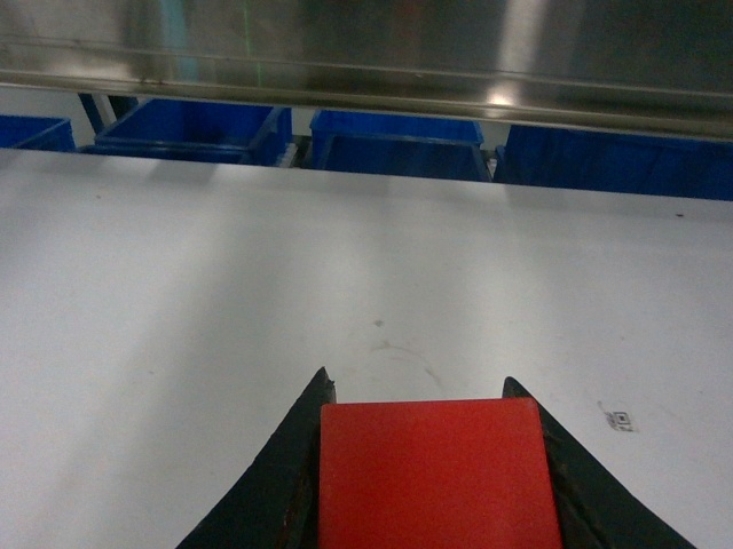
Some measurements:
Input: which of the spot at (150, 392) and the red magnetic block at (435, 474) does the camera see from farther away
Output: The spot at (150, 392).
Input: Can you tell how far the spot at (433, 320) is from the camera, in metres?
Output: Roughly 0.320 metres.
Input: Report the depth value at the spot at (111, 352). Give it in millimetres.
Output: Roughly 290 millimetres.
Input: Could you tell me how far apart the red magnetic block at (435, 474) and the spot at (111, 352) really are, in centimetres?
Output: Roughly 28.3 centimetres.
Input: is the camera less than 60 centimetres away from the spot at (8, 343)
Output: Yes.
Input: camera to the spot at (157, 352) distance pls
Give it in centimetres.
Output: Roughly 29.1 centimetres.
